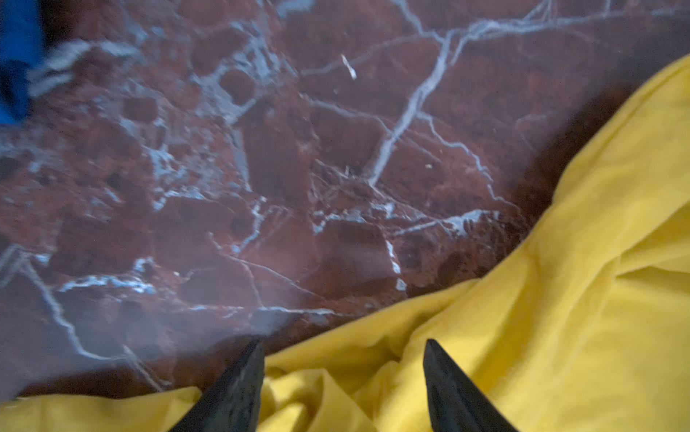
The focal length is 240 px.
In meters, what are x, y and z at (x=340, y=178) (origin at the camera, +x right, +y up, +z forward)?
(-0.003, 0.019, 0.132)

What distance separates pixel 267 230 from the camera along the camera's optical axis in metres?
0.135

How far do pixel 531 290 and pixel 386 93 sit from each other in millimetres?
109

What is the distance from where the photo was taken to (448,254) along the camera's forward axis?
13.5cm

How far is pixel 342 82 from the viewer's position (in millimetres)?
127

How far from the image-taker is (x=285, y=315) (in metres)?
0.139

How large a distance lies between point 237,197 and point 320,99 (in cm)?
6.6

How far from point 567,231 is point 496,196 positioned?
35 millimetres

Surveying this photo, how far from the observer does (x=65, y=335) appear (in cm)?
14.1

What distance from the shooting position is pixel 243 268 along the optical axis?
13.7 centimetres

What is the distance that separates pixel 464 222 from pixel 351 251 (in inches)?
2.49

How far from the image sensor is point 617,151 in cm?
10.8

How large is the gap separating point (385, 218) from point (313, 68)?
83mm

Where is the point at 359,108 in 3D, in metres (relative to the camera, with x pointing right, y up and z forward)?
(0.008, 0.053, 0.128)

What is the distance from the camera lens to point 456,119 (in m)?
0.129

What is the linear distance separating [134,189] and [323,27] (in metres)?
0.131

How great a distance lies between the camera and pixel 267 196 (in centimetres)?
13.3

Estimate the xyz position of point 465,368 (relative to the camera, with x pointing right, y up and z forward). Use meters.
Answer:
(0.053, -0.063, 0.108)
